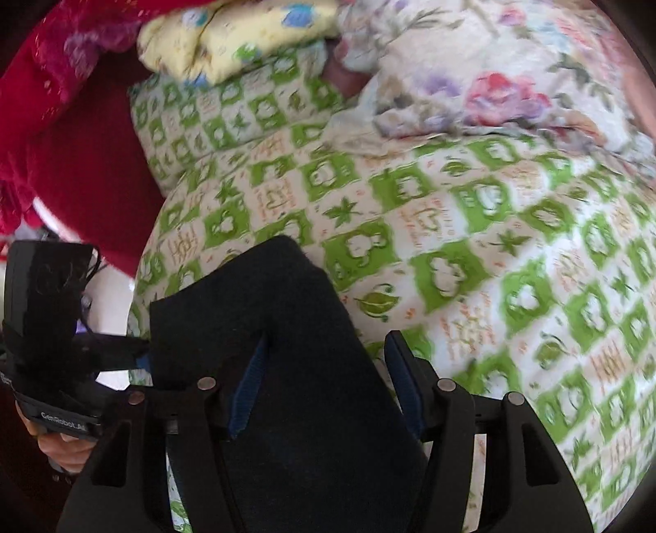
How far is the spot at (293, 375) from me, looking through this camera?
Options: 29 cm | 18 cm | 11 cm | 6 cm

11 cm

Say which is nearer to the lens: the spot at (253, 364) or the spot at (257, 210).
Options: the spot at (257, 210) | the spot at (253, 364)

the spot at (253, 364)

How far does the camera sit from the spot at (360, 426)?
Options: 9 cm | 19 cm

9 cm

